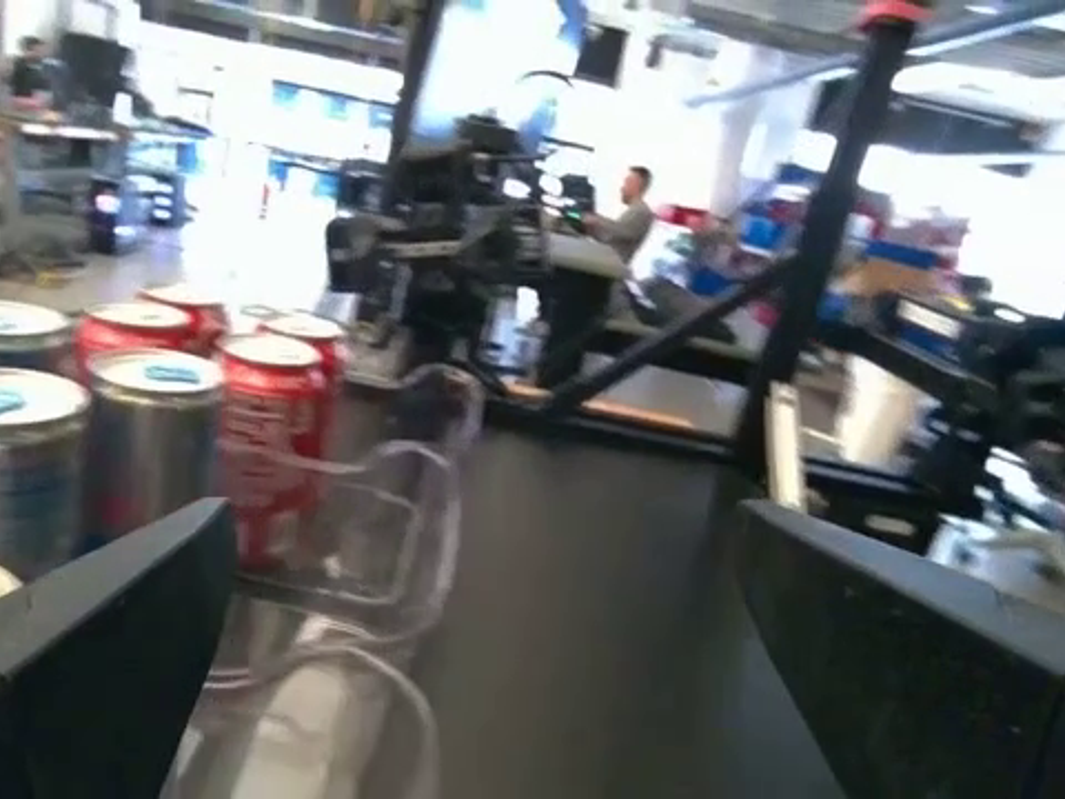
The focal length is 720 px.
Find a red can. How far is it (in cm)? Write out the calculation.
Pixel: (271, 422)
Edges: (272, 336), (272, 567)
Size in the image = 567 - 336 = 231 px
Physical size ≈ 13.2 cm
Distance = focal length × physical size / size in the image = 720 × 13.2 / 231 = 41.1 cm
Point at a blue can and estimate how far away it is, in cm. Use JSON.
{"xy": [29, 334], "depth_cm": 31.9}
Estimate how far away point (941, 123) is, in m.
3.82
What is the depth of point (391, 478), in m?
0.54
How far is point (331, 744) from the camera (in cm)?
29.5
